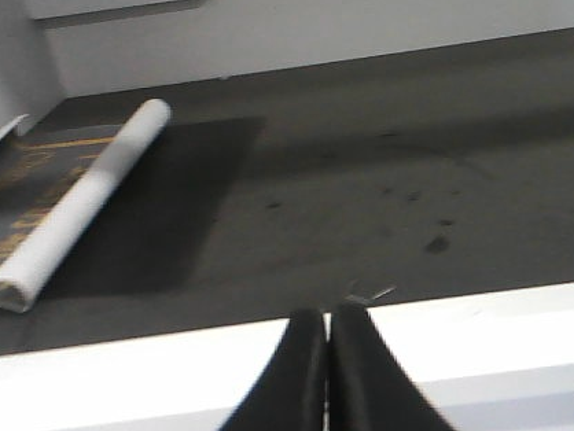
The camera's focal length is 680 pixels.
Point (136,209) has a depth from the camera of 64.3cm.
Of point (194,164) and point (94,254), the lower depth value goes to point (94,254).
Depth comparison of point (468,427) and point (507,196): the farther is point (507,196).
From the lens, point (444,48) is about 103.5cm away.
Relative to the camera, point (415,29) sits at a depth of 103.7cm.
